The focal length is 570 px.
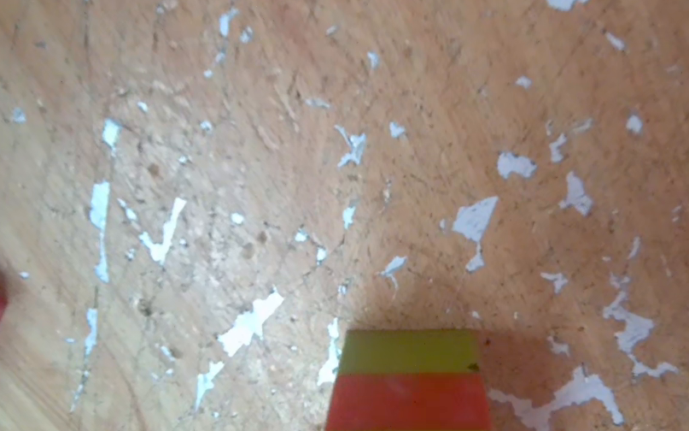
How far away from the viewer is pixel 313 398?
13.4 centimetres

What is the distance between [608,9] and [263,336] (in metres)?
0.095

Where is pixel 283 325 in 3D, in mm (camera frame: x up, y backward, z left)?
(-23, -130, 13)

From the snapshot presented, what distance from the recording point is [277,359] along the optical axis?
13.3 centimetres

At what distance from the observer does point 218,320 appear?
5.19 inches

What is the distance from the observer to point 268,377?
0.134 meters

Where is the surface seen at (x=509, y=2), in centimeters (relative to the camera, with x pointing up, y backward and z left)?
(3.6, -10.7, -3.1)

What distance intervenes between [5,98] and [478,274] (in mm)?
100

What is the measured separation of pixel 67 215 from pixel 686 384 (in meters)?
0.141

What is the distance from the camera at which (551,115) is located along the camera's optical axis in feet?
0.364

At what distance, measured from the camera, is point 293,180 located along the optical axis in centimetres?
12.1

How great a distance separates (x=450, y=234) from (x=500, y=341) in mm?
26

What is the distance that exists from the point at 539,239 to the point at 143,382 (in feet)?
0.314

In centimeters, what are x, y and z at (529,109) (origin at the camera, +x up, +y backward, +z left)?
(1.9, -11.1, -3.7)

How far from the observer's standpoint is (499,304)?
0.123 meters

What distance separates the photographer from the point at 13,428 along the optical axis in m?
0.147

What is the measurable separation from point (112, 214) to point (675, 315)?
123mm

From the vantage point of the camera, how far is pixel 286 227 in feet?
0.406
